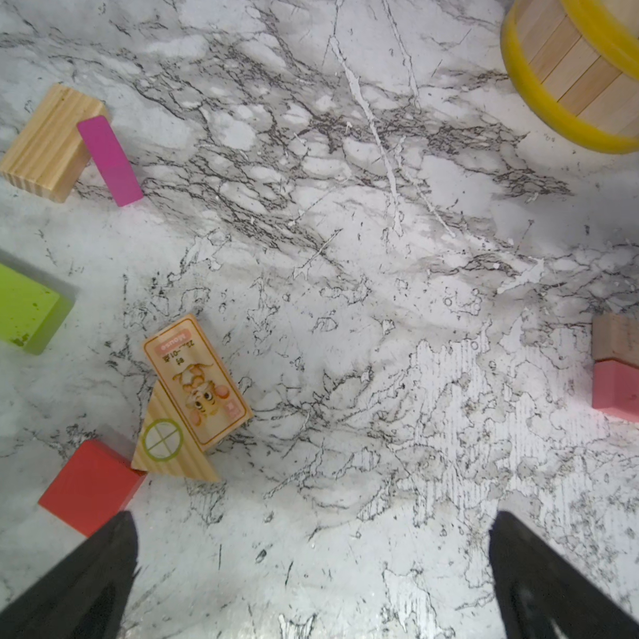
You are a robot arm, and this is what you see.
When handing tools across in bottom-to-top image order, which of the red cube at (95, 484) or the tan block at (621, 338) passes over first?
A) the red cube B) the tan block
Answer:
A
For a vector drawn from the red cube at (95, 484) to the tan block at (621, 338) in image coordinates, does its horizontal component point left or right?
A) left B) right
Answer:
B
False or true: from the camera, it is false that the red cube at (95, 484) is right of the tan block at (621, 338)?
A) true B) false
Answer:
A
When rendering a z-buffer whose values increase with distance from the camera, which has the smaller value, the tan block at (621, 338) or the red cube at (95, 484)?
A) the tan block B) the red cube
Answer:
B
